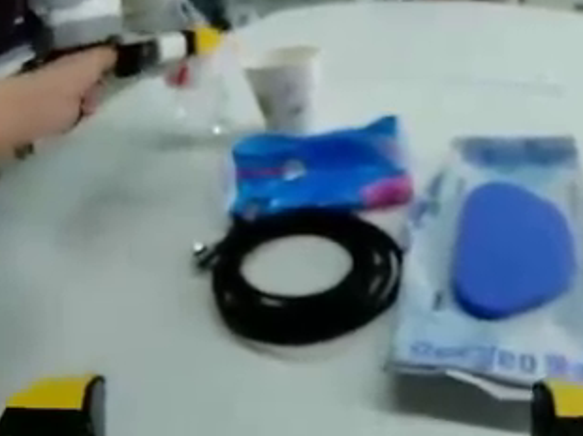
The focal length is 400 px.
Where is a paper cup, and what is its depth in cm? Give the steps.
Pixel: (281, 76)
Opposite edges: (252, 89), (315, 89)
Apparent span = 315 - 252 = 63 px
Physical span ≈ 5.5 cm
Depth = focal length * physical span / apparent span = 400 * 5.5 / 63 = 34.9 cm
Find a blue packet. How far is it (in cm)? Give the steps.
Pixel: (352, 166)
Opposite edges: (235, 182), (401, 159)
Apparent span = sqrt((401 - 235)^2 + (182 - 159)^2) = 168 px
Physical span ≈ 12.6 cm
Depth = focal length * physical span / apparent span = 400 * 12.6 / 168 = 30.0 cm
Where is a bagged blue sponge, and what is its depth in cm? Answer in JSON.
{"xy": [514, 249], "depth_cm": 20.6}
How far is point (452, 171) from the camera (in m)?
0.276
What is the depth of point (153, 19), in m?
0.339
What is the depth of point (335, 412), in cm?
16.6
